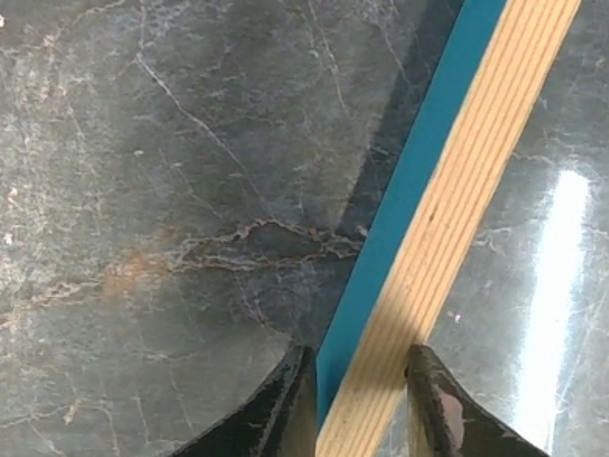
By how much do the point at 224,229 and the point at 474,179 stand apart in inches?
2.16

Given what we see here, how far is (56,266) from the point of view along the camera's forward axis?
0.147 metres

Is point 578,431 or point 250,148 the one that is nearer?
point 250,148

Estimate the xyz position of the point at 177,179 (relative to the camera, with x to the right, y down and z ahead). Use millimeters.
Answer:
(-26, -10, 145)

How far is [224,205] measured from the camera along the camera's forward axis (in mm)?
149

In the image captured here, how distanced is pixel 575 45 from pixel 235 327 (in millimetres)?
101

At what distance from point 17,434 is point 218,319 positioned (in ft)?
0.173

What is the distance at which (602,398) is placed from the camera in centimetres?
18.2

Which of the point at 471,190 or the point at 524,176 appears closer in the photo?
the point at 471,190

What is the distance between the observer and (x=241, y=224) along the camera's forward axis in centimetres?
15.0

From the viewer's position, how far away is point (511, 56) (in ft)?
0.425

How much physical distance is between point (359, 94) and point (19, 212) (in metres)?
0.074

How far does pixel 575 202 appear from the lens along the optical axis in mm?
162

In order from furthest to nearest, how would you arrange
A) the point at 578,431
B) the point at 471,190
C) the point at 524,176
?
1. the point at 578,431
2. the point at 524,176
3. the point at 471,190

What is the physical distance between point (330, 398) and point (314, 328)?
22 millimetres

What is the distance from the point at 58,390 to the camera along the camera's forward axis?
15.5 cm

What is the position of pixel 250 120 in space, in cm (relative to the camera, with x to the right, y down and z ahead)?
(-1.1, -2.2, 14.4)

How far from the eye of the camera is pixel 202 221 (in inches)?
5.86

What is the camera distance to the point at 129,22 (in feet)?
0.443

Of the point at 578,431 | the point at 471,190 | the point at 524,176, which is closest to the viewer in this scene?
the point at 471,190

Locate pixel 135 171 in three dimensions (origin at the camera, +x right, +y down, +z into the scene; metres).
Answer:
(-0.034, -0.011, 0.144)

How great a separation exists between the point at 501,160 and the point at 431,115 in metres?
0.017

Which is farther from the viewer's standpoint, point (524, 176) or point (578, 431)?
point (578, 431)
